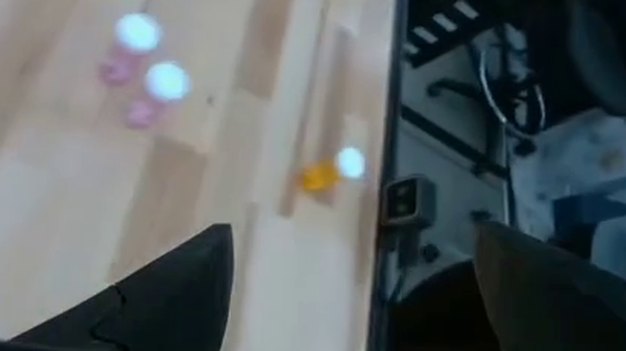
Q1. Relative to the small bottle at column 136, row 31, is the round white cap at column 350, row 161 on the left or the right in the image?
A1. Right.

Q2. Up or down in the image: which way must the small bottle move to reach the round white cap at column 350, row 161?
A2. Down.

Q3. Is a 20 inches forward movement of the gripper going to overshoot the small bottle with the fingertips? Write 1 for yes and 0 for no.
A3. 1

